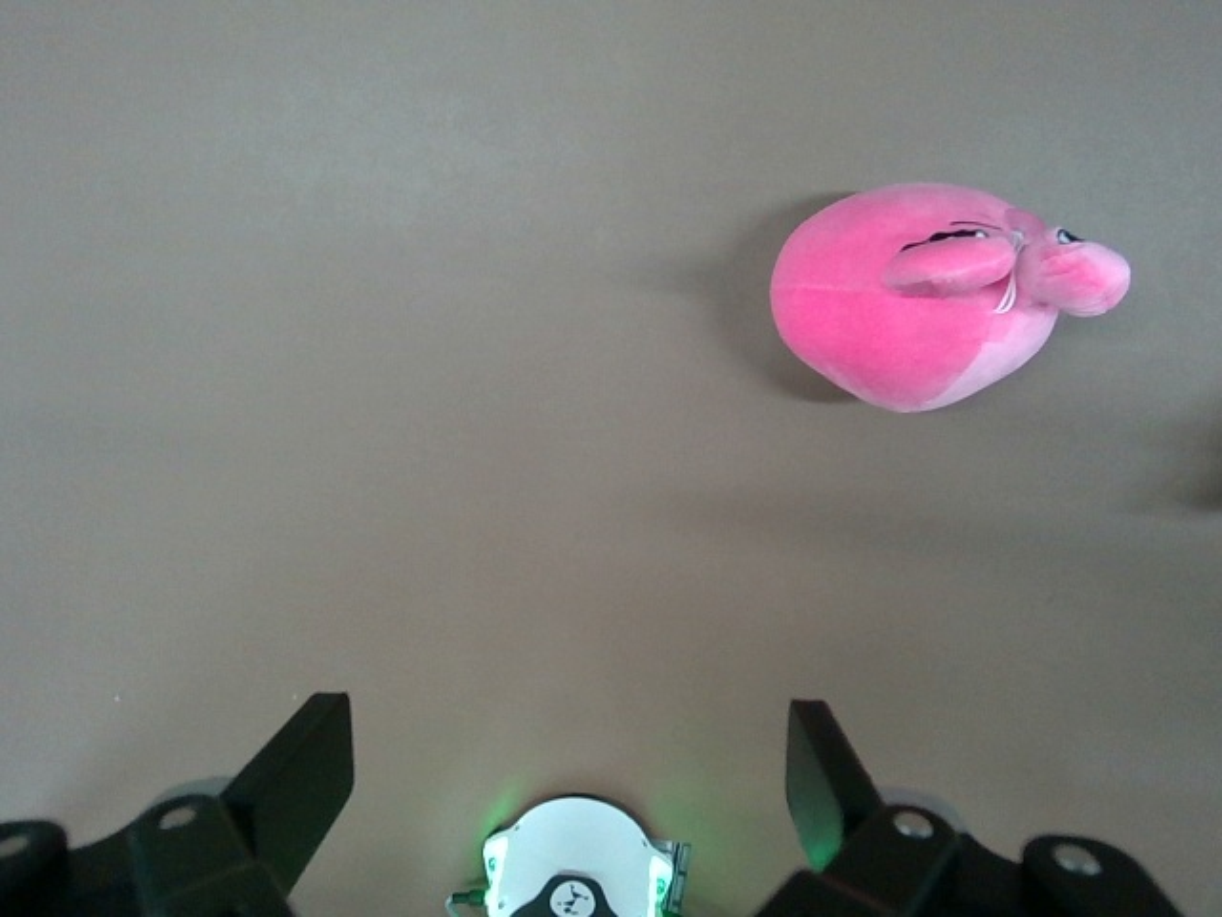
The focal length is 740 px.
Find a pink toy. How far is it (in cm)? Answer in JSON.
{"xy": [913, 291], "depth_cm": 42.3}
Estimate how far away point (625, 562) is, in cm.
63.0
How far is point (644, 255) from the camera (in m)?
0.561
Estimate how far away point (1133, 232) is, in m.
0.532
